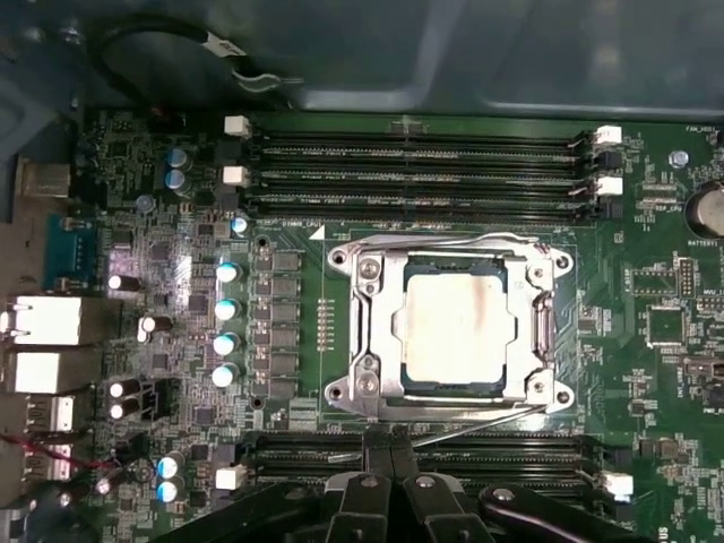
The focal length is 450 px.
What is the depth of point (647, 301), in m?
0.189
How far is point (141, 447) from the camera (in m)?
0.179
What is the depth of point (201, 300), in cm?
18.4
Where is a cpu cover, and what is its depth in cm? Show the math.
Pixel: (379, 328)
Edge pixels: (350, 327), (554, 327)
Size in the image = 554 - 350 = 204 px
Real size ≈ 8.4 cm
Distance from the camera = focal length * real size / size in the image = 450 * 8.4 / 204 = 18.5 cm
